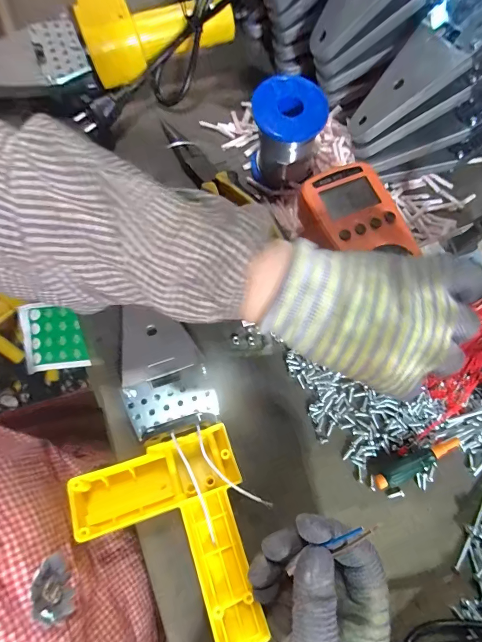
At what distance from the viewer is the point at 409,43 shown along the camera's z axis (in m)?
0.310

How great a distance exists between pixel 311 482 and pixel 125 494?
0.471 ft

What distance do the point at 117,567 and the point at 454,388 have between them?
312mm

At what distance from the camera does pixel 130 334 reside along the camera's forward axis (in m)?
0.281

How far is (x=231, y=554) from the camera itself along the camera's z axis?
212 mm

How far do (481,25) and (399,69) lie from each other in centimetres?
5.9

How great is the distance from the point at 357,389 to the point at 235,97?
32.3cm

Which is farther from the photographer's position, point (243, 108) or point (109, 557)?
point (243, 108)

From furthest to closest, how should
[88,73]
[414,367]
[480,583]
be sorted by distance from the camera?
[88,73] > [480,583] > [414,367]

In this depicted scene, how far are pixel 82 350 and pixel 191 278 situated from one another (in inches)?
6.09

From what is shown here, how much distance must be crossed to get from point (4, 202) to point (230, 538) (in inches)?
9.40

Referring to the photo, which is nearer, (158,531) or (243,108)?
(158,531)

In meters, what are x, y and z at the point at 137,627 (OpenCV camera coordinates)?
(-0.077, 0.232, 0.221)

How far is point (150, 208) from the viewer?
199 mm

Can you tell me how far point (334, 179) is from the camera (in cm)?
27.9

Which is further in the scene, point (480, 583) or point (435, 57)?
point (435, 57)

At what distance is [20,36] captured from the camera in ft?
1.272

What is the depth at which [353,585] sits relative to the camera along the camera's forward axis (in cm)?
16.4

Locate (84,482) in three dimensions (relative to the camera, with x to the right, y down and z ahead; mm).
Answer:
(-112, 121, 235)

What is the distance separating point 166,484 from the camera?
240mm

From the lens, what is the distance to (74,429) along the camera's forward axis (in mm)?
389

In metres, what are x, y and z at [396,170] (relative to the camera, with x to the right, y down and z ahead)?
(0.153, -0.137, 0.339)

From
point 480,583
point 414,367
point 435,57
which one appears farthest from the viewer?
point 435,57
